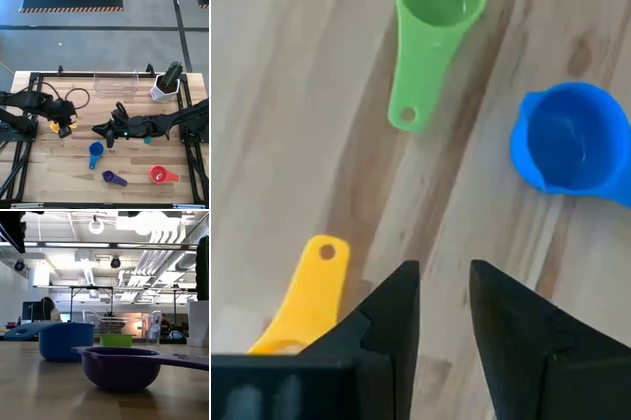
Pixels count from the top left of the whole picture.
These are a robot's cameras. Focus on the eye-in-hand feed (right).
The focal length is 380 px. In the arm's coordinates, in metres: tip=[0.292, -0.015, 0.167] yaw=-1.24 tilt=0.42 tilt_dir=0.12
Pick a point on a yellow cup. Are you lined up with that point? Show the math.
Yellow cup: pixel (309, 293)
Going straight down, the gripper lands at: (406, 253)
Offset right in the image: about -0.065 m
Offset up in the image: about -0.024 m
Image right, in the arm's axes = (cos(yaw), sin(yaw)) = (cos(-1.24), sin(-1.24)) = (0.325, -0.946)
Image up, in the arm's axes = (-sin(yaw), cos(yaw)) = (0.946, 0.325)
Move = offset right * image right + offset up * image up = -0.065 * (0.325, -0.946) + (-0.024) * (0.946, 0.325) = (-0.044, 0.054) m
Goal = tip + move = (0.292, -0.015) + (-0.044, 0.054) = (0.248, 0.039) m
Distance to move = sqrt((-0.044)^2 + 0.054^2) = 0.070 m
Lined up (within 0.02 m)? 0.070 >= 0.02, so no
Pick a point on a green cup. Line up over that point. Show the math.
Green cup: pixel (430, 41)
Going straight down, the gripper lands at: (406, 253)
Offset right in the image: about 0.013 m
Offset up in the image: about 0.147 m
Image right, in the arm's axes = (cos(yaw), sin(yaw)) = (cos(-1.24), sin(-1.24)) = (0.325, -0.946)
Image up, in the arm's axes = (-sin(yaw), cos(yaw)) = (0.946, 0.325)
Move = offset right * image right + offset up * image up = 0.013 * (0.325, -0.946) + 0.147 * (0.946, 0.325) = (0.143, 0.035) m
Goal = tip + move = (0.292, -0.015) + (0.143, 0.035) = (0.435, 0.020) m
Distance to move = sqrt(0.143^2 + 0.035^2) = 0.147 m
Lined up before moving (within 0.02 m)? 0.147 >= 0.02, so no
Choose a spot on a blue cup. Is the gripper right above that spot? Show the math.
Blue cup: pixel (577, 143)
Going straight down, the gripper lands at: (406, 253)
Offset right in the image: about 0.133 m
Offset up in the image: about 0.085 m
Image right, in the arm's axes = (cos(yaw), sin(yaw)) = (cos(-1.24), sin(-1.24)) = (0.325, -0.946)
Image up, in the arm's axes = (-sin(yaw), cos(yaw)) = (0.946, 0.325)
Move = offset right * image right + offset up * image up = 0.133 * (0.325, -0.946) + 0.085 * (0.946, 0.325) = (0.124, -0.098) m
Goal = tip + move = (0.292, -0.015) + (0.124, -0.098) = (0.416, -0.113) m
Distance to move = sqrt(0.124^2 + (-0.098)^2) = 0.158 m
Lined up (within 0.02 m)? 0.158 >= 0.02, so no
